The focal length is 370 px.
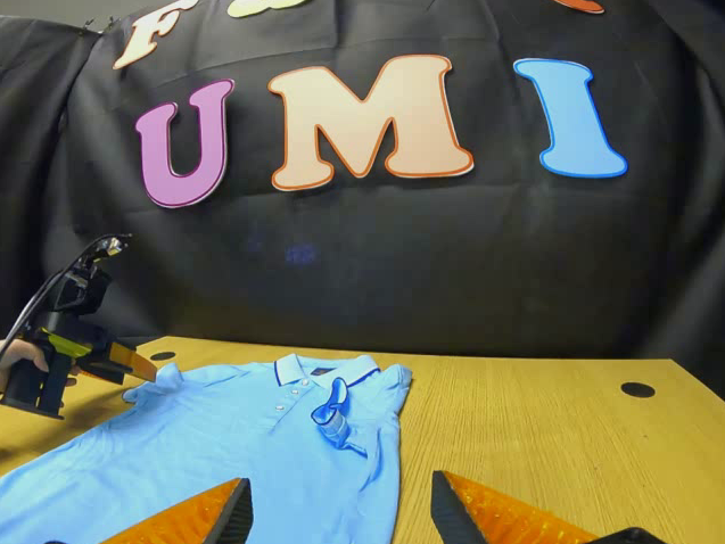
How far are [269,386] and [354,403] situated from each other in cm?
14.2

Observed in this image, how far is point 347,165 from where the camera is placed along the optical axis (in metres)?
0.635

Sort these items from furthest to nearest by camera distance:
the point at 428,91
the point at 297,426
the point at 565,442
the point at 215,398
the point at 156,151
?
the point at 156,151, the point at 428,91, the point at 215,398, the point at 297,426, the point at 565,442

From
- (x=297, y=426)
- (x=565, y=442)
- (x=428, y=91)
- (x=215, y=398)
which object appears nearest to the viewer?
(x=565, y=442)

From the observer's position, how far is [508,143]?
0.565 meters

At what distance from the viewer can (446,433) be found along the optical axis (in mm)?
349

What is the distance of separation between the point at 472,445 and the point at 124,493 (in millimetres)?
352

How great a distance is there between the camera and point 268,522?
212 mm

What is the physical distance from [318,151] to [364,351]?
0.435 metres

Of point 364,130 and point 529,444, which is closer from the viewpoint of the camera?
point 529,444

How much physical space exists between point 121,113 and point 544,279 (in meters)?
1.078

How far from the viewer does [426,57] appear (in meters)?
0.585

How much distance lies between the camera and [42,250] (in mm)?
770

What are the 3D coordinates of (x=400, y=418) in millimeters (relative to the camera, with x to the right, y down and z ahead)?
(46, 193, 395)

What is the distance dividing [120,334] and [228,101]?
2.347ft

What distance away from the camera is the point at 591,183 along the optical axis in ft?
1.742

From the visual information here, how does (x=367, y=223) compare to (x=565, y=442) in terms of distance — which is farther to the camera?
(x=367, y=223)

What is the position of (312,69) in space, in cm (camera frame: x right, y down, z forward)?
(-9.1, -47.2, 63.1)

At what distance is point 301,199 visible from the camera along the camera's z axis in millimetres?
659

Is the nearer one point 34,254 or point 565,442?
point 565,442

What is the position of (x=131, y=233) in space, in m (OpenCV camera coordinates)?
(-0.548, -0.126, 0.749)

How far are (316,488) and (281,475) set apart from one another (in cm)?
4.1

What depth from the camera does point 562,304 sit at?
0.568m
